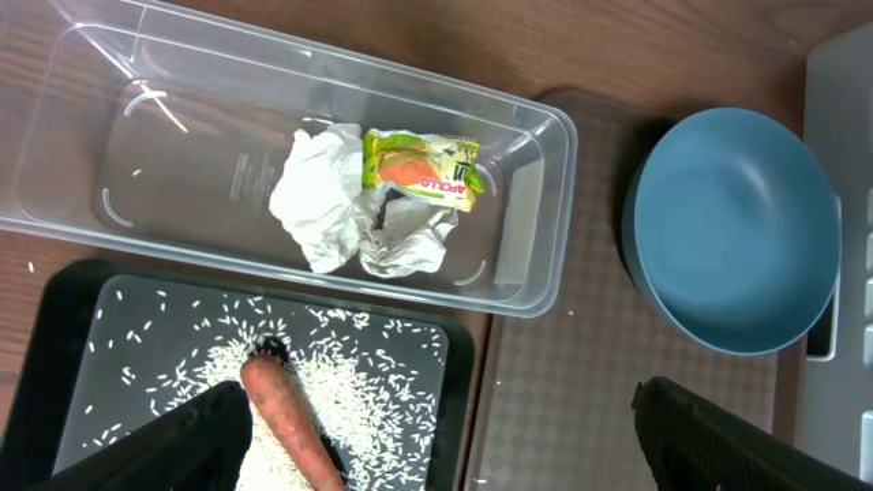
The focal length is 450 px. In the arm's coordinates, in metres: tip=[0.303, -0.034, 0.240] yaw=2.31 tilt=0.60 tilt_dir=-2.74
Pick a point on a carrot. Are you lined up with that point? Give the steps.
Carrot: at (268, 383)
Spot straight below the gripper: (363, 325)
Gap right in the picture ≈ -0.063 m
Gap up in the picture ≈ -0.037 m
Picture right, in the arm's axes = (cos(yaw), sin(yaw)) = (cos(2.31), sin(2.31)) = (-0.674, 0.739)
Picture up, in the arm's axes = (-sin(yaw), cos(yaw)) = (-0.739, -0.674)
Move = gap right × picture right + gap up × picture up = -0.063 × (-0.674, 0.739) + (-0.037) × (-0.739, -0.674) = (0.070, -0.022) m
Goal = tip + move = (0.303, -0.034) + (0.070, -0.022) = (0.373, -0.056) m
Distance to move = √(0.070² + (-0.022)²) = 0.073 m
Lined up (within 0.02 m)? 0.073 ≥ 0.02, so no
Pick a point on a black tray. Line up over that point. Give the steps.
Black tray: at (59, 349)
Spot straight below the gripper: (363, 325)
Gap right in the picture ≈ -0.195 m
Gap up in the picture ≈ -0.015 m
Picture right, in the arm's axes = (cos(yaw), sin(yaw)) = (cos(2.31), sin(2.31)) = (-0.674, 0.739)
Picture up, in the arm's axes = (-sin(yaw), cos(yaw)) = (-0.739, -0.674)
Move = gap right × picture right + gap up × picture up = -0.195 × (-0.674, 0.739) + (-0.015) × (-0.739, -0.674) = (0.143, -0.134) m
Goal = tip + move = (0.303, -0.034) + (0.143, -0.134) = (0.446, -0.168) m
Distance to move = √(0.143² + (-0.134)²) = 0.196 m
Lined up before the move (within 0.02 m)? 0.196 ≥ 0.02, so no
